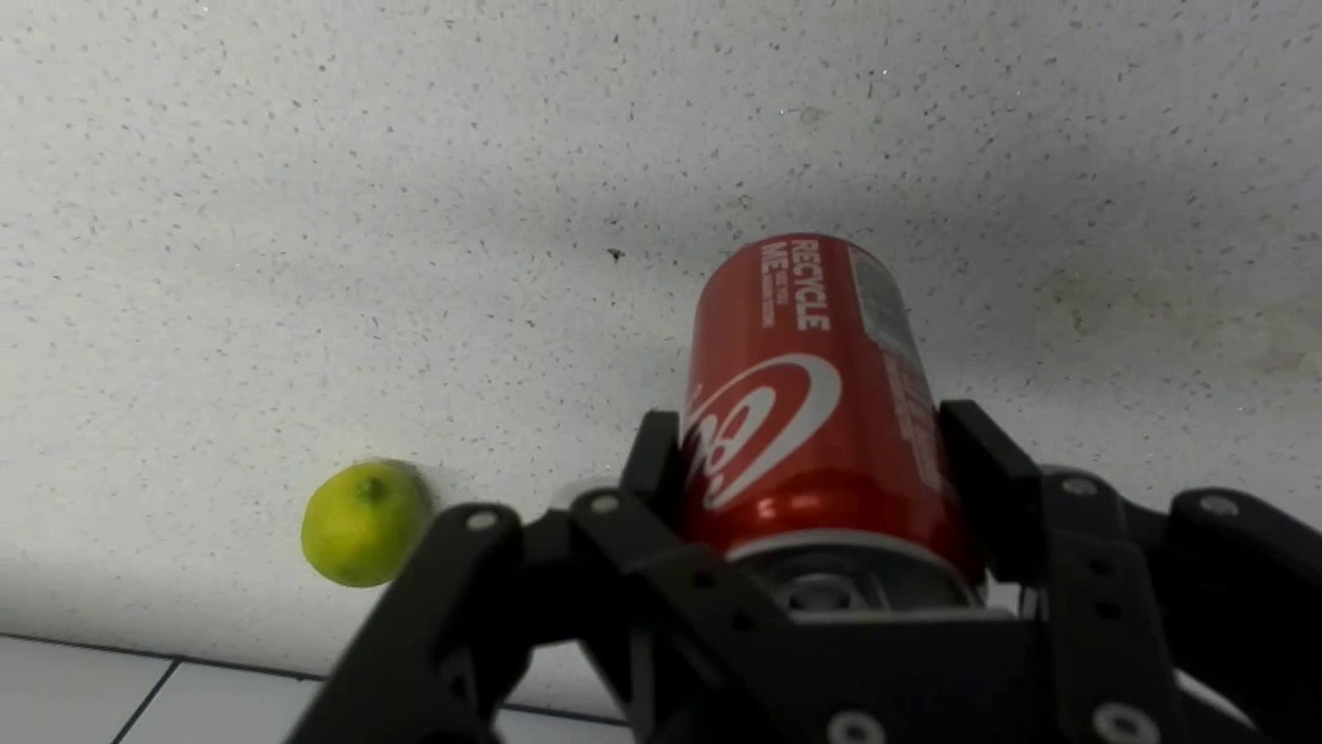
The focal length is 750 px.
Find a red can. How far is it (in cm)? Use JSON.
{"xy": [819, 497], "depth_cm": 12.4}
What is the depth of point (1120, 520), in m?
0.112
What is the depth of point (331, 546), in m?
0.363
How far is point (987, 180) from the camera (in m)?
0.305
